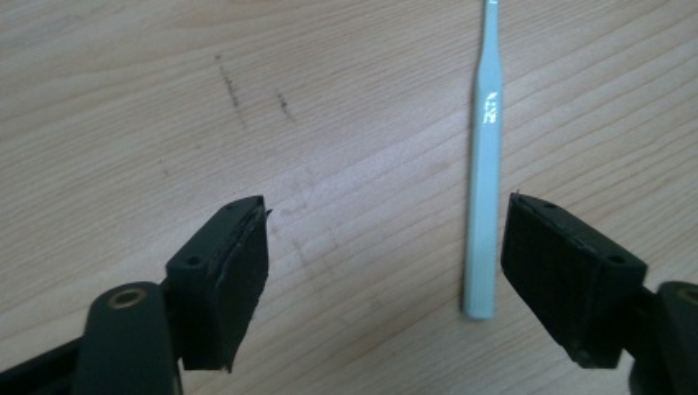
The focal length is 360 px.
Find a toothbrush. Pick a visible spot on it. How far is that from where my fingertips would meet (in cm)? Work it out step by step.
Where the fingertips would meet: pixel (379, 221), depth ≈ 11.4 cm
Toothbrush: pixel (484, 165), depth ≈ 16.1 cm
Forward = object depth - fingertip depth = 16.1 - 11.4 = 4.7 cm
Right of the fingertips ≈ 5.2 cm
Down from the fingertips ≈ -2.2 cm
Straight-line distance = sqrt(forward^2 + right^2 + down^2) = sqrt(4.7^2 + 5.2^2 + (-2.2)^2) = 7.3 cm
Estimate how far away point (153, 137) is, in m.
0.17
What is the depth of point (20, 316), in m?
0.16
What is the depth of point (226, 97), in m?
0.17
